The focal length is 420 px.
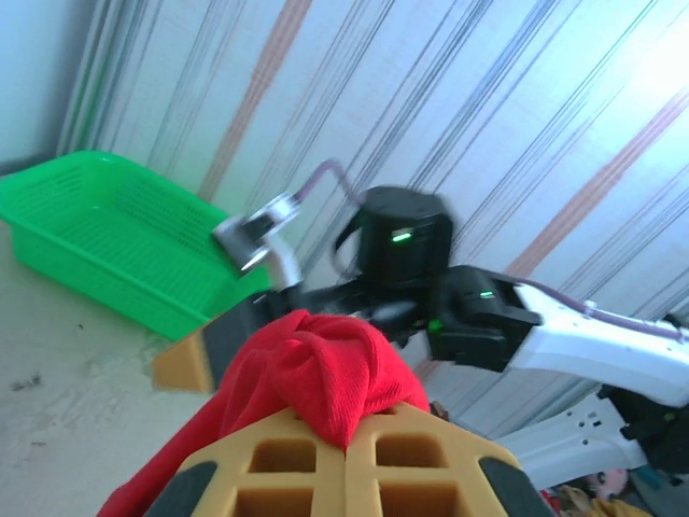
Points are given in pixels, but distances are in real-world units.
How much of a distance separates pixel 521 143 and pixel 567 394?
0.47m

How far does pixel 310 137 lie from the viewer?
0.69 m

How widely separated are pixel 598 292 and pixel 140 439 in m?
0.71

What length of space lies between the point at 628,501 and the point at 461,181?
802 millimetres

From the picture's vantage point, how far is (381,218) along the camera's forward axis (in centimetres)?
28.2

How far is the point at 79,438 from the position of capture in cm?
44.6

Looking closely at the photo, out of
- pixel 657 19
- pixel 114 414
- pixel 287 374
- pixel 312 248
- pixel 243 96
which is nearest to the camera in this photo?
pixel 287 374

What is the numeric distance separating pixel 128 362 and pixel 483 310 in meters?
0.46

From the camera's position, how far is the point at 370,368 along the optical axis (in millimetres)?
77

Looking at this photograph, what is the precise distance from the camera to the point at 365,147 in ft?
2.22

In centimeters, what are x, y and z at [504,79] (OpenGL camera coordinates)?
(23.7, 25.4, -60.0)

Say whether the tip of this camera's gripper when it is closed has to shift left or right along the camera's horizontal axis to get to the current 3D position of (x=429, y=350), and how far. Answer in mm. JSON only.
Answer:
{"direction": "right", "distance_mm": 68}

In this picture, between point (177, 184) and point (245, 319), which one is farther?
point (177, 184)

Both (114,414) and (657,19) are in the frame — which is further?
(657,19)

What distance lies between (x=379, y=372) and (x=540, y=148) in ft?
2.13

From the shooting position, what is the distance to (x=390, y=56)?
620mm

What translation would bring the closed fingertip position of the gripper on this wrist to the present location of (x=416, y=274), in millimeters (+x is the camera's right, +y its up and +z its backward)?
(54, 21, -211)

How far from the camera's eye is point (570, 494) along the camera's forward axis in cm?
78.6

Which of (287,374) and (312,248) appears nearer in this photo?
(287,374)

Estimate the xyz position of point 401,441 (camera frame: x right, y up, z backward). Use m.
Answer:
(0.010, -0.032, -0.071)

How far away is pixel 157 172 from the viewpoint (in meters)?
0.77

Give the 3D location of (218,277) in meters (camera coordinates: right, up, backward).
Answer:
(-0.223, -0.039, -0.766)

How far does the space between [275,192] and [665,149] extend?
59.9 centimetres

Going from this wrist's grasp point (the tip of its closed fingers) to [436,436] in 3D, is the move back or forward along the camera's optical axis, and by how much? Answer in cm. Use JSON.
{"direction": "back", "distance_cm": 2.4}

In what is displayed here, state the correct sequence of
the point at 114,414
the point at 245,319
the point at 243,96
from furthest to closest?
the point at 243,96 > the point at 114,414 > the point at 245,319

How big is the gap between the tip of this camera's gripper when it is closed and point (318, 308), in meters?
0.20

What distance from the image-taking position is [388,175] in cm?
68.6
